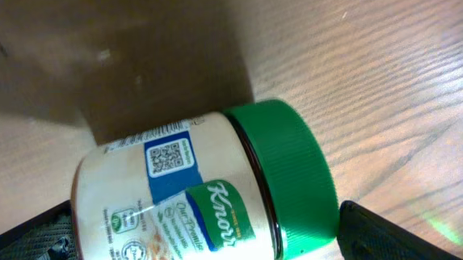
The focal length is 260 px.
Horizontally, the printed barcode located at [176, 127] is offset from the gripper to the left.
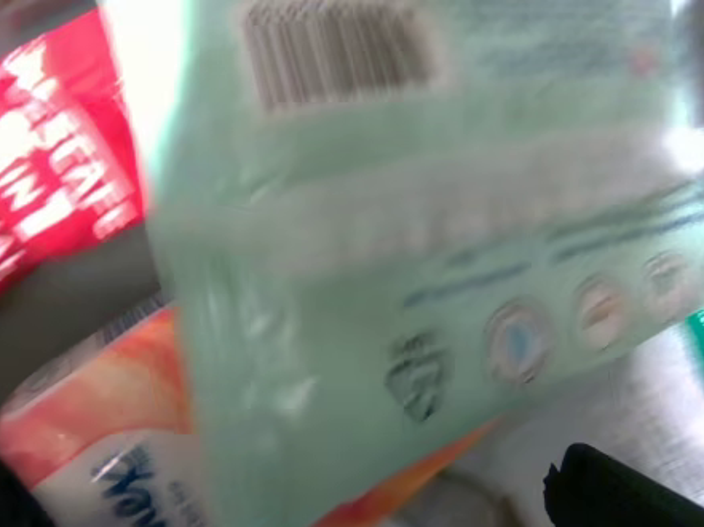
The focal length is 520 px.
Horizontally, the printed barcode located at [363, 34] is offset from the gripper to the right.
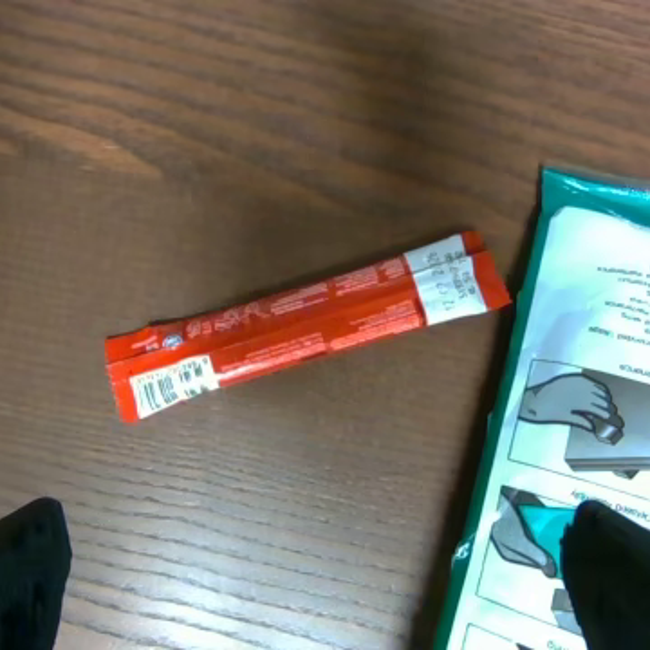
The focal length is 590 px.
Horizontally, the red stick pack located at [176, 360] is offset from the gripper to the left.
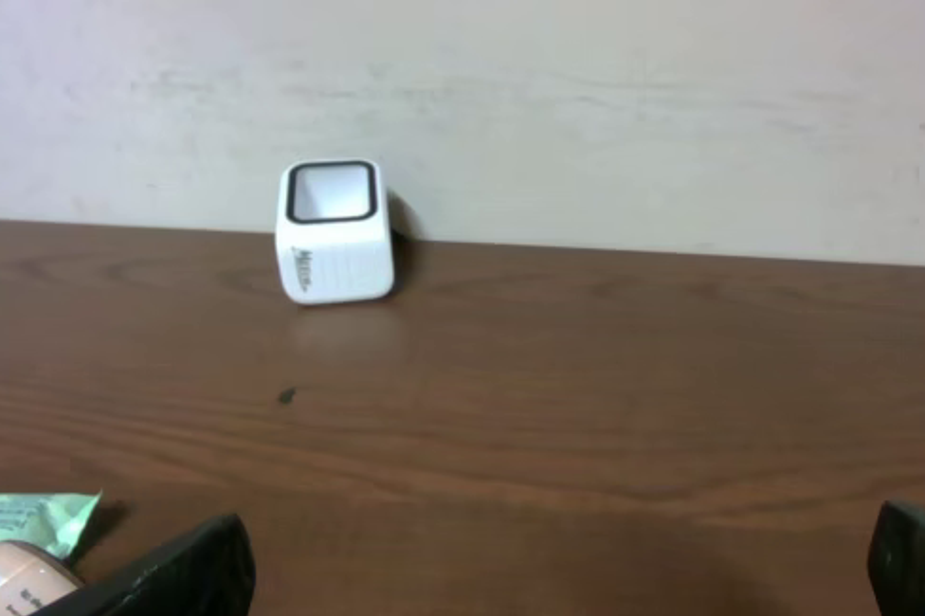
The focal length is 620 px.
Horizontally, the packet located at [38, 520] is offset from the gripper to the left.
